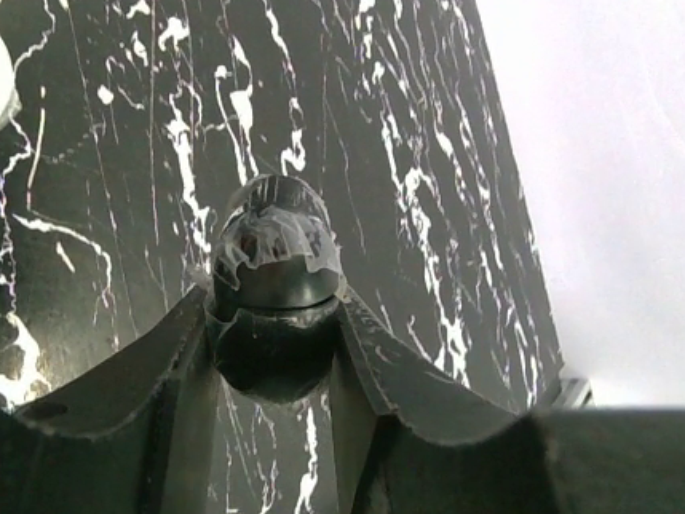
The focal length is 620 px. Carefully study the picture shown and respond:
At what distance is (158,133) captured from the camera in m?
0.24

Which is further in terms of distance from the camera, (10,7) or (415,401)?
(10,7)

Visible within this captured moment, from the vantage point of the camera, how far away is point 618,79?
0.65 metres

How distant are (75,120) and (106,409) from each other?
0.16 metres

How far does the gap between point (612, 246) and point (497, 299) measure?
0.21 metres

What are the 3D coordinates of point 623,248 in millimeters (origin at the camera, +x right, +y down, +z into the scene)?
(289, -10, 675)

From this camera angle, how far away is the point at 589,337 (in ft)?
2.34

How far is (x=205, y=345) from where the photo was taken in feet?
0.37

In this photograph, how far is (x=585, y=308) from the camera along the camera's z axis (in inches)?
27.89

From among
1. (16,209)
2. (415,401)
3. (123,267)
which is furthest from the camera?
(123,267)

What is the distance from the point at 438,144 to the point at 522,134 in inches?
8.95

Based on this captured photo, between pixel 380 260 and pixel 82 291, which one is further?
pixel 380 260

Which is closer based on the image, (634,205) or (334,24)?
(334,24)

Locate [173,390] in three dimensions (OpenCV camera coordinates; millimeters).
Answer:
(-23, 18, 83)

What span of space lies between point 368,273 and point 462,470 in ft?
1.03

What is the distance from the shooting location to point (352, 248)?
35.0 cm

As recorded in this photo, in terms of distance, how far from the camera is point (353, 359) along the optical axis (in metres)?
0.10

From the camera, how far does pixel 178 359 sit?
9.5 cm

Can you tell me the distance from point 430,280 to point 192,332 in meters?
0.33

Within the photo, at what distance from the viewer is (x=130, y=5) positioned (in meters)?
0.24

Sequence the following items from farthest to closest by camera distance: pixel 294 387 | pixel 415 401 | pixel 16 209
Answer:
pixel 16 209
pixel 294 387
pixel 415 401

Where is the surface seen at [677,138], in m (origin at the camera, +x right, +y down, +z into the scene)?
(0.326, -0.117, 0.633)

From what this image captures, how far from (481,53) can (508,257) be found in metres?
0.21
